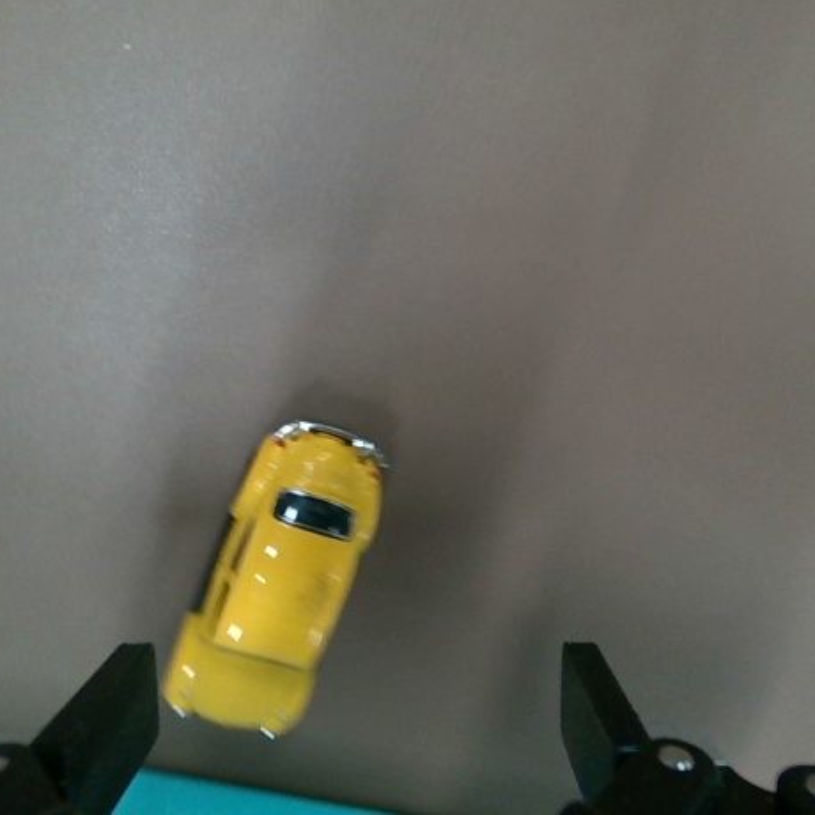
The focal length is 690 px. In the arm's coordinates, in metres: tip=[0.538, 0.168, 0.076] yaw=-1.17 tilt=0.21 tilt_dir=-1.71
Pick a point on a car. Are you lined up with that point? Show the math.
Car: at (275, 585)
Spot straight below the gripper: (340, 561)
Gap right in the picture ~ -0.020 m
Gap up in the picture ~ -0.004 m
Picture right, in the arm's axes = (cos(yaw), sin(yaw)) = (cos(-1.17), sin(-1.17)) = (0.390, -0.921)
Picture up, in the arm's axes = (-sin(yaw), cos(yaw)) = (0.921, 0.390)
Move = gap right * picture right + gap up * picture up = -0.020 * (0.390, -0.921) + (-0.004) * (0.921, 0.390) = (-0.011, 0.017) m
Target = tip + move = (0.538, 0.168) + (-0.011, 0.017) = (0.527, 0.185) m
Distance to move = sqrt((-0.011)**2 + 0.017**2) = 0.02025 m
Lined up (within 0.02 m)? 0.02025 >= 0.02, so no
